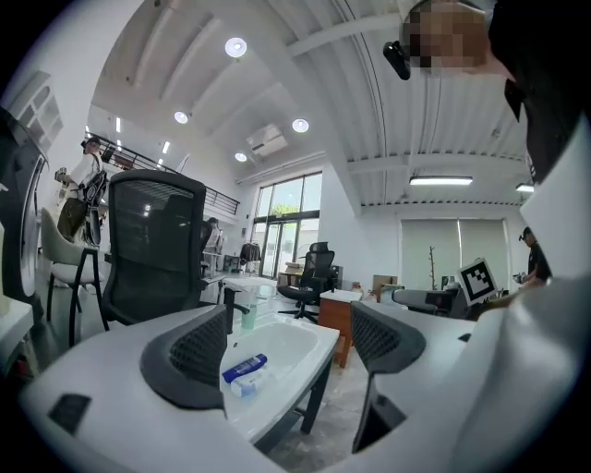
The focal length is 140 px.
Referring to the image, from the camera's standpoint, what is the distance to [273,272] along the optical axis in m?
5.183

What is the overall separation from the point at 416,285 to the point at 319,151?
514.1 centimetres

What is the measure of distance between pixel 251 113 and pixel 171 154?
3.392 m

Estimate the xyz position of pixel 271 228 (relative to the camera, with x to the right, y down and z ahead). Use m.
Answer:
(-0.833, -0.390, 5.760)

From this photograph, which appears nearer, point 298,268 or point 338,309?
point 338,309

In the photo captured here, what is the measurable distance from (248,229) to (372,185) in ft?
16.289

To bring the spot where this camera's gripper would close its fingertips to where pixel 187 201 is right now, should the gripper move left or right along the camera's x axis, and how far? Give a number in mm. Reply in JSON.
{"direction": "left", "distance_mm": 329}

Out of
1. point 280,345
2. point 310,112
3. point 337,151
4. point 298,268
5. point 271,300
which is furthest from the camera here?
point 298,268

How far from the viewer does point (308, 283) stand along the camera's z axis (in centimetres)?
188.0

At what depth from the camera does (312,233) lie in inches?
185.91

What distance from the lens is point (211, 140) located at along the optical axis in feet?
16.164

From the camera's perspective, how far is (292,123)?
12.554 feet

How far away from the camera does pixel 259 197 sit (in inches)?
256.53

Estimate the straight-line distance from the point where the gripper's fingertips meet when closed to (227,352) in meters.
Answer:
0.470

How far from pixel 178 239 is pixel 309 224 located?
4621mm

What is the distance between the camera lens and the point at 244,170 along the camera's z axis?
644.0cm

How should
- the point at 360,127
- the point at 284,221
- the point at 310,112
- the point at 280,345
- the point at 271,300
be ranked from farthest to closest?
the point at 284,221
the point at 271,300
the point at 360,127
the point at 310,112
the point at 280,345

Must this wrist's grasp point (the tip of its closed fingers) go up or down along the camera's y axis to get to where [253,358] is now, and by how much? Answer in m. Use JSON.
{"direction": "down", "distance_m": 0.392}

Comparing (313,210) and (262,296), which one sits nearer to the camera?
(262,296)

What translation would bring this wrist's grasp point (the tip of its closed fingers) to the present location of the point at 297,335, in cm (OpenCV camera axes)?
(2.2, 37.7, 43.0)

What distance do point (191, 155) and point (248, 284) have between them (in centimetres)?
549.6

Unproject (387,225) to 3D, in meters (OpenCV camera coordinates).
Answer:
(2.598, -0.327, 3.325)

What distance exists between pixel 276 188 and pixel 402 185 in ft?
16.434

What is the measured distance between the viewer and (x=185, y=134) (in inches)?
155.41

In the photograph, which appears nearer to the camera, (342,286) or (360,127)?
(360,127)

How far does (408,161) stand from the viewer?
1.587 meters

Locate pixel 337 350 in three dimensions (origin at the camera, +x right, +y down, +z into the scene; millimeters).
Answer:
(502, 1217, 1225)
